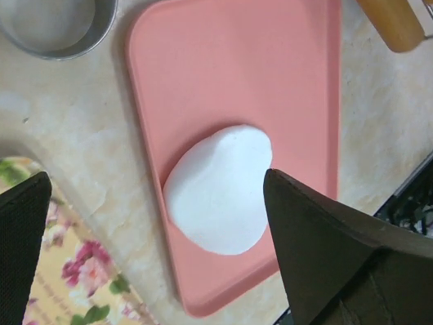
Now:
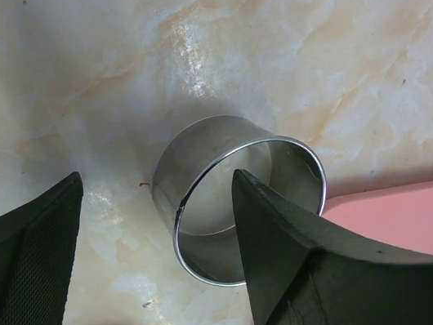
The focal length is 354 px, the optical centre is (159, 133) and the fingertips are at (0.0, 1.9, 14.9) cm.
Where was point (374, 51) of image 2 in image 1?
out of view
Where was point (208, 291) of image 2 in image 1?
[78, 103]
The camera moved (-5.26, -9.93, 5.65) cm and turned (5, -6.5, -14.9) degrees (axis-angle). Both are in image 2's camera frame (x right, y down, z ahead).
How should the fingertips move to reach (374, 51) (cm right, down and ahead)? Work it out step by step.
Same point in image 1: out of view, so can't triangulate
Depth by eye ≈ 18.2 cm
Right of the camera ≈ 11.2 cm
Down from the camera ≈ -4.3 cm
From the fingertips = (right, down, depth) − fingertips = (11.2, -4.3, 18.2) − (0.0, 1.9, 14.9) = (11.2, -6.2, 3.3) cm
Is that point where the fingertips would close? no
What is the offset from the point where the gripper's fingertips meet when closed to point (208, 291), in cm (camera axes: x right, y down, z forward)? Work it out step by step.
Same point in image 1: (78, 103)
Lens distortion: small
Without the rotation = (78, 103) rotated by (-5, 6.5, 14.9) degrees = (125, 120)
Parallax in y = 120 − 291 = -171 px
Pixels from centre = 120 − 133 = -13 px
Depth = (focal length × move down − pixels from centre × move ahead) / parallax = (354 × (-9.93) − (-13) × 5.65) / (-171) = (-3515.22 − (-73.45)) / (-171) = -3441.77 / (-171) = 20.1 cm
Right of the camera = (x − centre x) × depth / focal length = (208 − 159) × 20.1 / 354 = 2.8 cm
Down from the camera = (y − centre y) × depth / focal length = (291 − 133) × 20.1 / 354 = 9.0 cm
From the fingertips = (right, down, depth) − fingertips = (2.8, 9.0, 20.1) − (0.0, 1.9, 14.9) = (2.8, 7.1, 5.2) cm
Is that point where the fingertips would close? no
